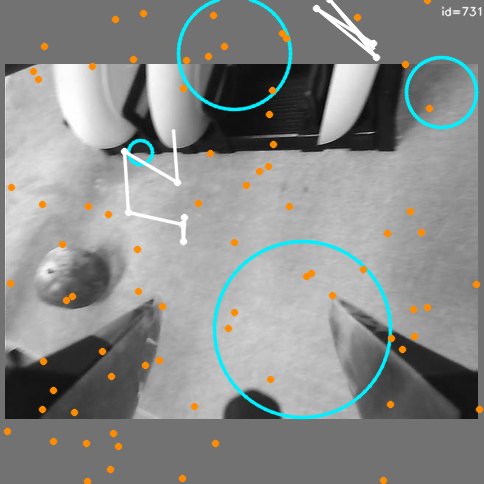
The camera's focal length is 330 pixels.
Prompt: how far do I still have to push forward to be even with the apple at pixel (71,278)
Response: 21.8 cm

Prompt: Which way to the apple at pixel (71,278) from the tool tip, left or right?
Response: Left

